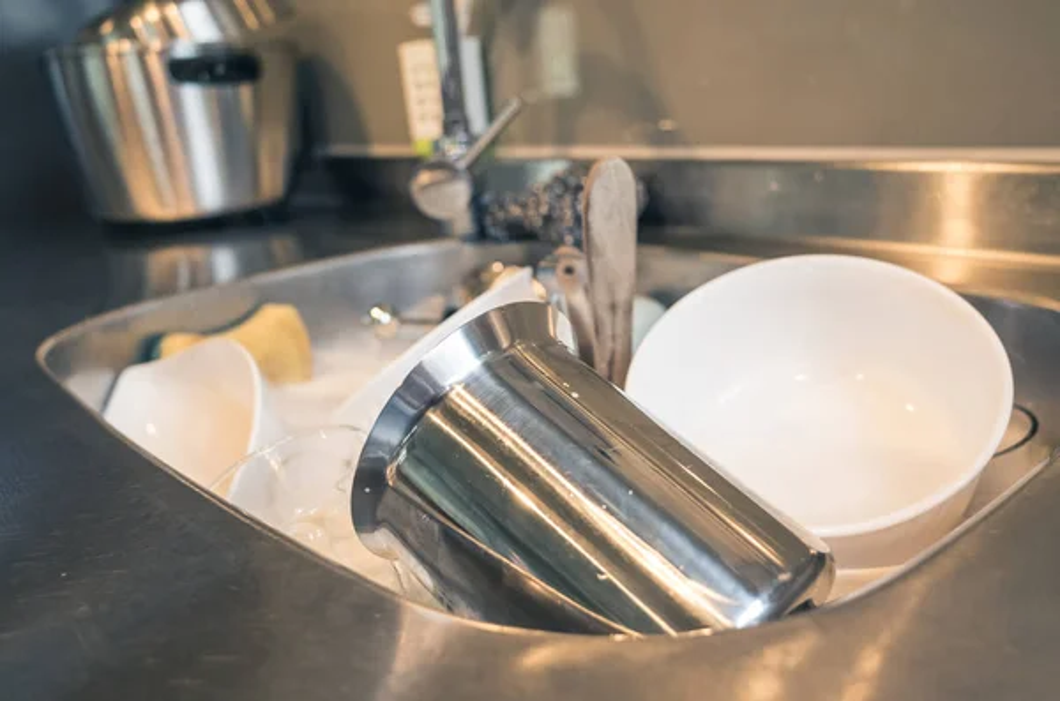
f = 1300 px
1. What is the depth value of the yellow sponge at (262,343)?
0.845 metres
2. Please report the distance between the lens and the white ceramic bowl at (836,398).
0.720 metres
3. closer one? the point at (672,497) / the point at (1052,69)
the point at (672,497)
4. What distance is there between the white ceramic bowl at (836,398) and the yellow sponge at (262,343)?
0.366 metres
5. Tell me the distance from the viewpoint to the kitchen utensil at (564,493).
0.501 metres
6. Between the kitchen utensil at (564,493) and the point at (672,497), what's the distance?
0.041 metres
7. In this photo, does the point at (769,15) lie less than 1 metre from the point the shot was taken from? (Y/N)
Y
